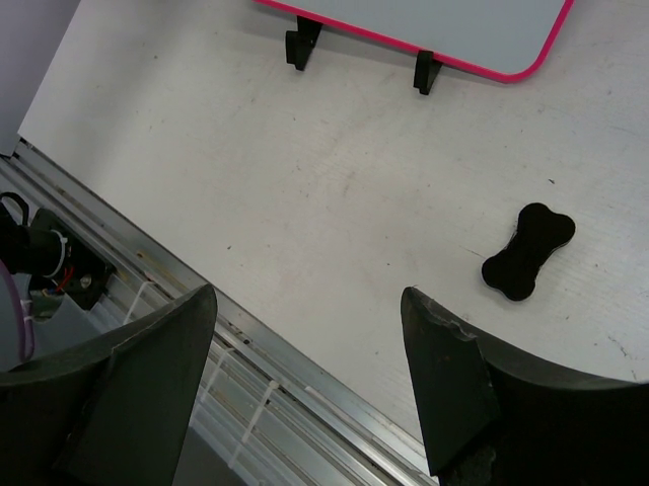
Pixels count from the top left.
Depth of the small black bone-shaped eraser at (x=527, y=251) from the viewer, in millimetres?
The camera is 293 mm from the small black bone-shaped eraser at (x=527, y=251).

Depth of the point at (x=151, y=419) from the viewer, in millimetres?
The camera is 94 mm from the point at (x=151, y=419).

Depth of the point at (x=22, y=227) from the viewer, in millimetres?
The camera is 492 mm from the point at (x=22, y=227).

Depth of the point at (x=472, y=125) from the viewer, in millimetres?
The camera is 343 mm from the point at (x=472, y=125).

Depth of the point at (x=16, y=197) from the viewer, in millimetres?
The camera is 594 mm from the point at (x=16, y=197).

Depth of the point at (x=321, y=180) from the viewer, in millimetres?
The camera is 400 mm from the point at (x=321, y=180).

